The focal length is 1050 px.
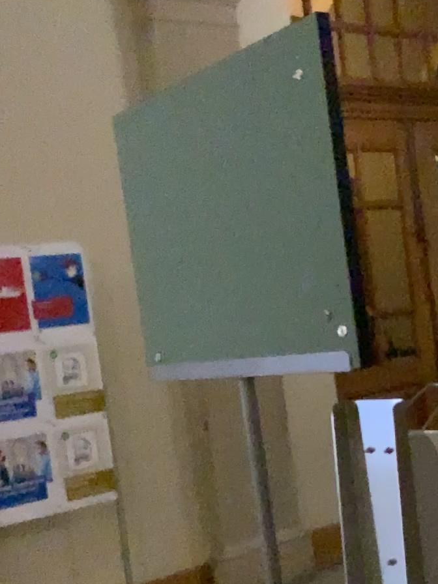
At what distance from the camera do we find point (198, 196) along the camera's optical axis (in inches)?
55.9

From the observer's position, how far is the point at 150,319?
5.16ft

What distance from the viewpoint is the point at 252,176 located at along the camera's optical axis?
131 cm

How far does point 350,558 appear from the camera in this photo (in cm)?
159

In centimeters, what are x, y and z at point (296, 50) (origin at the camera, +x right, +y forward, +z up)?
(9, 123, 28)

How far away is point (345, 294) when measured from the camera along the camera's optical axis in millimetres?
1190

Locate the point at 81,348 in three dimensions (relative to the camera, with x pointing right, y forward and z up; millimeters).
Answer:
(-643, 4945, -266)

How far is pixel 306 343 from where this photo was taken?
125cm

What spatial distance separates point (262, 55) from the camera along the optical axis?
1.30m

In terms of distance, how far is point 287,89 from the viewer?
1236 mm

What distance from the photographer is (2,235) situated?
4991mm
